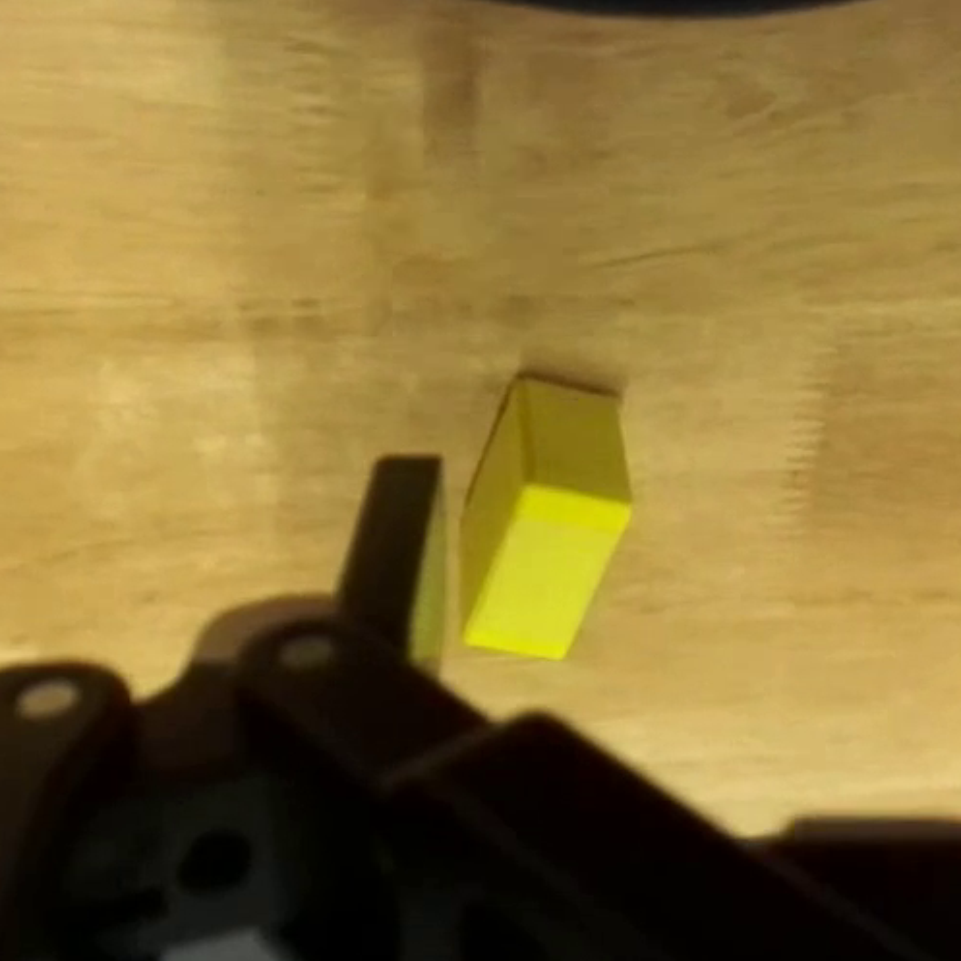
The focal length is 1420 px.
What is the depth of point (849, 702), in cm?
29.6
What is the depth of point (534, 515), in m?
0.22
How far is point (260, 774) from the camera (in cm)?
11.0
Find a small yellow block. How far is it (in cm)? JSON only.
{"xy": [548, 495], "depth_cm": 21.4}
